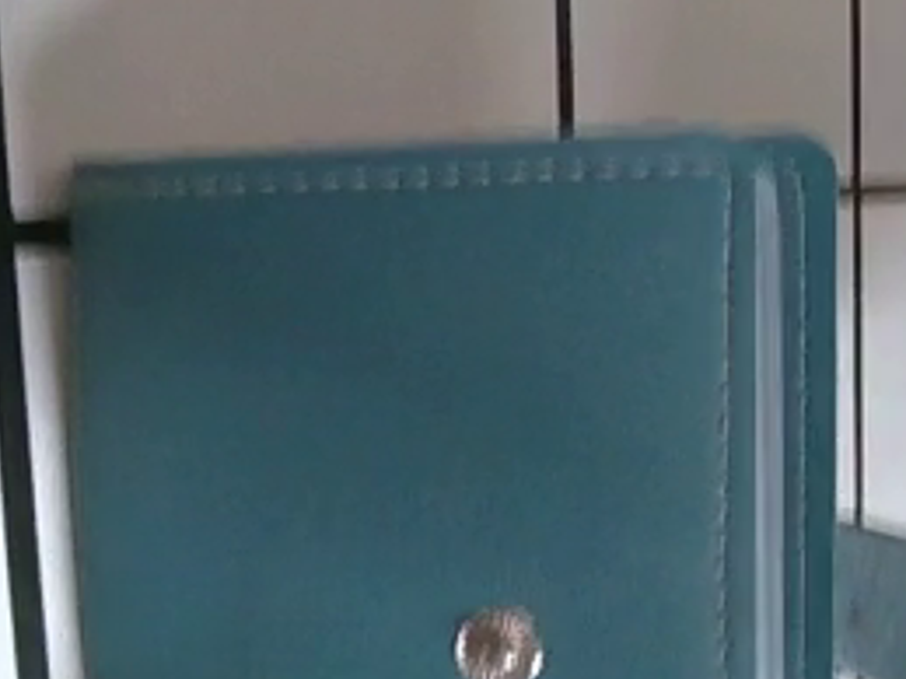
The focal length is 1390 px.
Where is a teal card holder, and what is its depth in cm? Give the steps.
Pixel: (456, 432)
Endpoints: (82, 628), (830, 628)
Apparent size = 830 - 82 = 748 px
Physical size ≈ 8.2 cm
Distance = focal length * physical size / apparent size = 1390 * 8.2 / 748 = 15.2 cm
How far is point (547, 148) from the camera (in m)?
0.14
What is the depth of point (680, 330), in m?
0.14
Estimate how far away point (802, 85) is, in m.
0.27
